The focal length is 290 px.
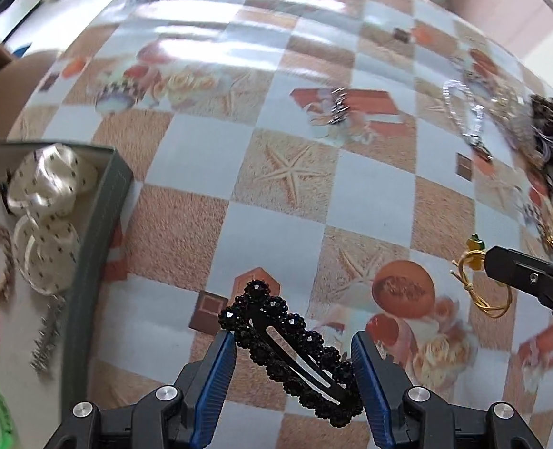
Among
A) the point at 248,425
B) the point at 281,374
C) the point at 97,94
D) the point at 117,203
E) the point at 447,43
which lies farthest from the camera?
the point at 447,43

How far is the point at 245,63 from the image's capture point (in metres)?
0.24

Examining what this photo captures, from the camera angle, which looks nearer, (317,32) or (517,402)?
(517,402)

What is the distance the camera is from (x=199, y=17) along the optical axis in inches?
10.02

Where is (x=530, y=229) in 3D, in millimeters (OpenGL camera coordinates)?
(264, 5, -222)

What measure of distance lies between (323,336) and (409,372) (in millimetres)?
71

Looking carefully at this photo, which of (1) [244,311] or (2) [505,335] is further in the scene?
(2) [505,335]

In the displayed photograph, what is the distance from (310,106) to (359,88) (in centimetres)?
5.6

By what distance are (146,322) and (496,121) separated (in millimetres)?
396

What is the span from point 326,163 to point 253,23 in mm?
183

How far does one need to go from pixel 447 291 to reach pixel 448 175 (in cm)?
10.1

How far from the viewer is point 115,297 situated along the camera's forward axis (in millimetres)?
173

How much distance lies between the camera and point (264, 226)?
0.20 meters

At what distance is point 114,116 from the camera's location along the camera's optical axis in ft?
0.70

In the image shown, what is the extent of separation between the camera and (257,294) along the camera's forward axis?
0.12 m

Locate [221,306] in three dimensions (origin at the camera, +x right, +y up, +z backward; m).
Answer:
(-0.035, -0.051, -0.178)

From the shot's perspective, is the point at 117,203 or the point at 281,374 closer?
the point at 281,374

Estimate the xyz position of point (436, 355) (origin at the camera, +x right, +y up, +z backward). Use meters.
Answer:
(0.119, -0.094, -0.179)

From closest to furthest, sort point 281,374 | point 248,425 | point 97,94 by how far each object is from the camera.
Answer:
point 281,374
point 248,425
point 97,94

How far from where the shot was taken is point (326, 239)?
19.6cm

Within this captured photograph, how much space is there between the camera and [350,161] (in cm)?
21.6

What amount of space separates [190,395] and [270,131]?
0.19m

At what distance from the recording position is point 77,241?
158 millimetres
